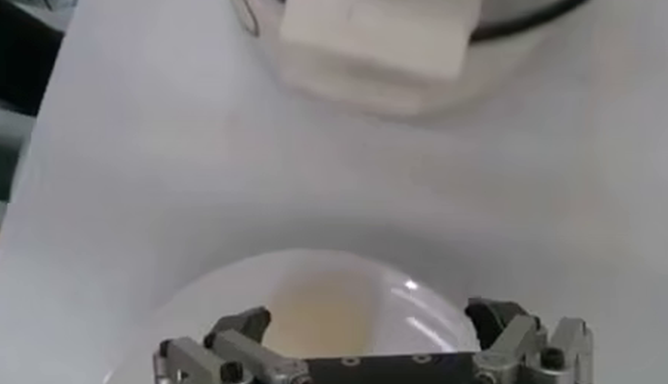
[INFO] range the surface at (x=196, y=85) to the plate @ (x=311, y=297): 19.6 centimeters.
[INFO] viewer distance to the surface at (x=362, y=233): 38.9 centimeters.
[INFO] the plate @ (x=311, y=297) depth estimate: 36.4 centimeters.
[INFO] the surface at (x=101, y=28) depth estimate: 40.7 centimeters.
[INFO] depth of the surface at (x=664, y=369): 38.0 centimeters.
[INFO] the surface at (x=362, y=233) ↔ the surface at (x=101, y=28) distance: 27.3 centimeters.
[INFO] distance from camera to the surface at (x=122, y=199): 38.2 centimeters.
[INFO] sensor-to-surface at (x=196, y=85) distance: 40.4 centimeters.
